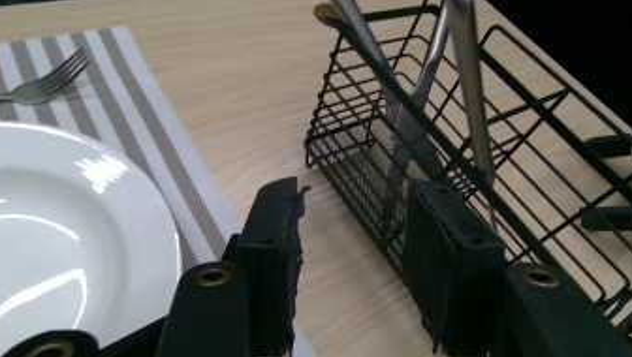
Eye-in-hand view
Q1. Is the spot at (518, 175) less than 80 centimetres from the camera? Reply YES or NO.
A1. YES

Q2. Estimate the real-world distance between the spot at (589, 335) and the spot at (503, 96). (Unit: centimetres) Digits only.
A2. 43.8

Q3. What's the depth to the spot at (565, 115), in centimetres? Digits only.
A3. 45.2

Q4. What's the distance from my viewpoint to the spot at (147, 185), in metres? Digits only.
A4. 0.253

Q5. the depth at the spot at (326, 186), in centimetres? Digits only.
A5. 32.5

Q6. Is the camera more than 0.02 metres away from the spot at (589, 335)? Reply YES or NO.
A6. YES

